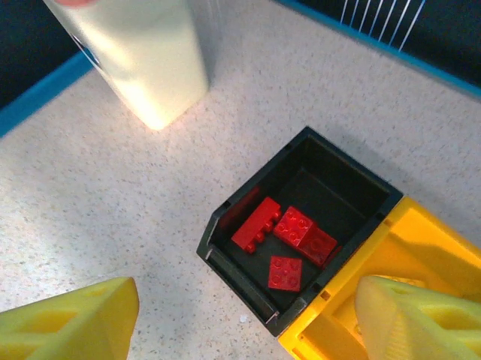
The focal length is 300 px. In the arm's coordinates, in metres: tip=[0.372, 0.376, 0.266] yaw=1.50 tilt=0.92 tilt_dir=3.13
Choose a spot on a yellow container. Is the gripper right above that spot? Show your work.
Yellow container: pixel (413, 249)
Spot straight below the gripper: (263, 315)
Gap right in the picture ~ 0.163 m
Gap up in the picture ~ 0.065 m
Picture right, in the arm's axes = (cos(yaw), sin(yaw)) = (cos(1.50), sin(1.50)) = (0.071, 0.997)
Picture up, in the arm's axes = (-sin(yaw), cos(yaw)) = (-0.997, 0.071)
Move = gap right * picture right + gap up * picture up = 0.163 * (0.071, 0.997) + 0.065 * (-0.997, 0.071) = (-0.053, 0.167) m
Target = tip + move = (0.372, 0.376) + (-0.053, 0.167) = (0.319, 0.543) m
Length of the move = sqrt((-0.053)**2 + 0.167**2) = 0.175 m
Lined up (within 0.02 m)? 0.175 >= 0.02, so no
